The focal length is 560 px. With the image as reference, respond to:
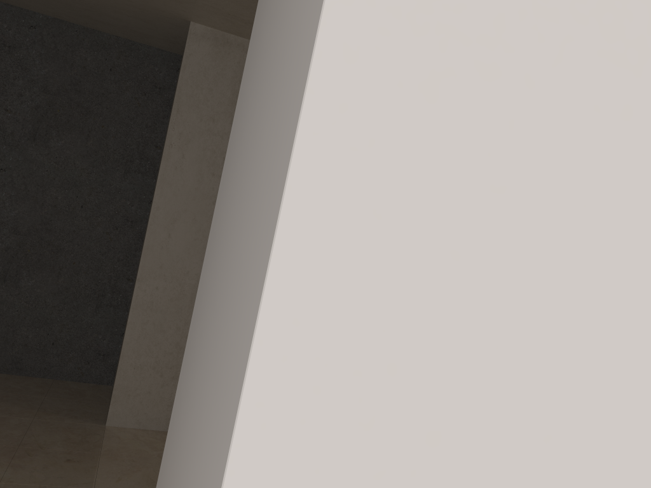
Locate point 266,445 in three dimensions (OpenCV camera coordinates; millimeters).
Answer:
(-64, 218, 611)

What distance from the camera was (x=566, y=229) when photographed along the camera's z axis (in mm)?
714

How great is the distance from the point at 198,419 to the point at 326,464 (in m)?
0.27

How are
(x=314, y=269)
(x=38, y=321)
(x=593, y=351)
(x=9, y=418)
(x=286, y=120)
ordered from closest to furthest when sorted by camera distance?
(x=314, y=269)
(x=286, y=120)
(x=593, y=351)
(x=9, y=418)
(x=38, y=321)

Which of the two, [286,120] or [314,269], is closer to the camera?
[314,269]

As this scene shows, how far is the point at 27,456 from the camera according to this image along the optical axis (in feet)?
9.23

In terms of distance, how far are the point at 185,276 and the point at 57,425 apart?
1115mm

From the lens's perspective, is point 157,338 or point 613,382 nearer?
point 613,382

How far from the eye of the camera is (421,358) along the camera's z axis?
0.66 meters

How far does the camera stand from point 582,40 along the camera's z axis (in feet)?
2.31

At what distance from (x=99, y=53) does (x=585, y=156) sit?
4.01m

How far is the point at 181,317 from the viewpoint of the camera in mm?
3498

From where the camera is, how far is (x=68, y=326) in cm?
404

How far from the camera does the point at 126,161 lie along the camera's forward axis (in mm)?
4097

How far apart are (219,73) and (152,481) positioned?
7.70 feet

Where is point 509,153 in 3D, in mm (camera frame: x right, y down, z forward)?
(222, -109, 681)

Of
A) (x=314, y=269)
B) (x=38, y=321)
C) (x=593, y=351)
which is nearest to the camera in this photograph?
(x=314, y=269)

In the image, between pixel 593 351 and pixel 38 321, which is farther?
pixel 38 321

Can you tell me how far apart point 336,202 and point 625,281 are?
42 cm

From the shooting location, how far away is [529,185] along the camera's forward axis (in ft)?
2.27

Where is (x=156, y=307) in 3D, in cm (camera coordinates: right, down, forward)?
(-103, 39, 345)

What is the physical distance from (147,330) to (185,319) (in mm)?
237

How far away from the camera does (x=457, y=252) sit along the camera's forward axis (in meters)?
0.67
